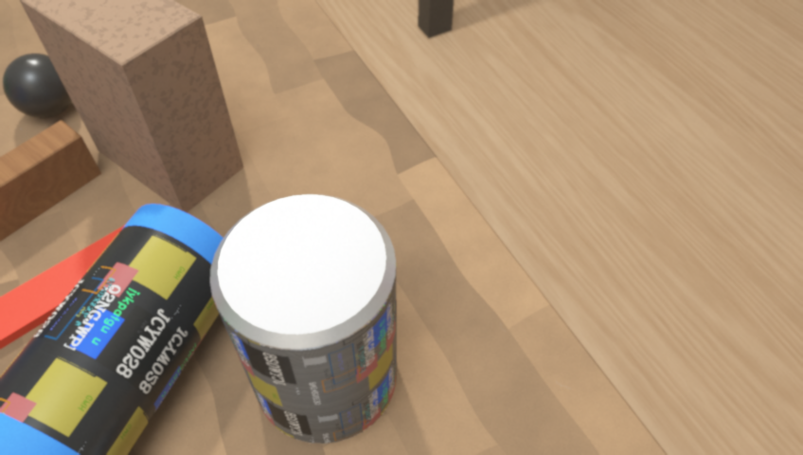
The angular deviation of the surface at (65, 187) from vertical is 0 deg.
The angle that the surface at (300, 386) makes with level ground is 90 deg.
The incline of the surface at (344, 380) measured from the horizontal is 90 deg.
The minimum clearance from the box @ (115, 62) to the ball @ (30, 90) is 0.038 metres.
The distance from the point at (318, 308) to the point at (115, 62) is 0.172 metres.
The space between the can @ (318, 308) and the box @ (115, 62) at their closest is 0.108 metres.
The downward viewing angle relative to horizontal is 53 deg.
